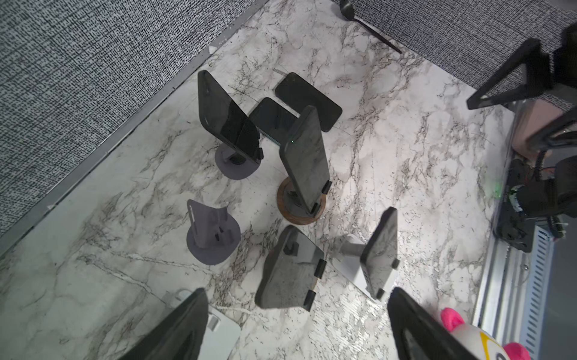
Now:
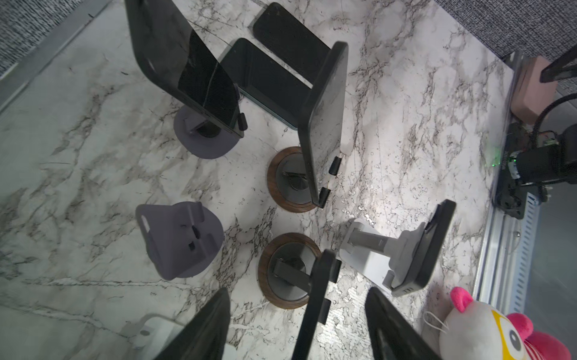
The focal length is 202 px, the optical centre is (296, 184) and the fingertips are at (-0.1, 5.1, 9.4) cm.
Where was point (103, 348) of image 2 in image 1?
[149, 308]
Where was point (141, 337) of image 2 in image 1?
[175, 301]
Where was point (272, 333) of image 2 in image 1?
[270, 322]
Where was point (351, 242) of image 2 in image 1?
[342, 252]
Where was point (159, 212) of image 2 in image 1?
[200, 209]
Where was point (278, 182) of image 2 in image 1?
[284, 199]
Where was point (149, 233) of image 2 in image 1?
[194, 222]
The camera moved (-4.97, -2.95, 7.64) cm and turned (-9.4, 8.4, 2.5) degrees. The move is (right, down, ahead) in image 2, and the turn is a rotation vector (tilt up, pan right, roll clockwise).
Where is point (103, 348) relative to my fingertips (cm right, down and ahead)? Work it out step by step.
In image 1: (149, 308)
Lens distortion: small
With the camera's turn undone = (149, 308) rotated by (9.4, -8.4, -2.5) degrees = (120, 285)
Parallax in y = 285 - 348 = -63 px
Pixels from centre = 285 - 184 = 101 px
Depth = (focal length * move down - pixels from centre * move ahead) / parallax = (202 * (-2.95) - 101 * 7.64) / (-63) = (-595.9 - 771.64) / (-63) = -1367.54 / (-63) = 21.7 cm
Right of the camera: about -20.9 cm
Down from the camera: about 16.4 cm
Offset = (right, down, depth) - fingertips = (-20.9, 16.4, 21.7) - (-0.1, 5.1, 9.4) = (-20.8, 11.3, 12.3) cm
Between the fingers? no
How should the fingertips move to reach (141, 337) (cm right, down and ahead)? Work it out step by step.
In image 1: (175, 301)
Lens distortion: small
With the camera's turn undone = (175, 301) rotated by (9.4, -8.4, -2.5) degrees = (148, 275)
Parallax in y = 275 - 337 = -62 px
Pixels from centre = 275 - 184 = 91 px
Depth = (focal length * move down - pixels from centre * move ahead) / parallax = (202 * (-2.95) - 91 * 7.64) / (-62) = (-595.9 - 695.24) / (-62) = -1291.14 / (-62) = 20.8 cm
Right of the camera: about -16.0 cm
Down from the camera: about 14.7 cm
Offset = (right, down, depth) - fingertips = (-16.0, 14.7, 20.8) - (-0.1, 5.1, 9.4) = (-15.9, 9.6, 11.4) cm
Between the fingers? no
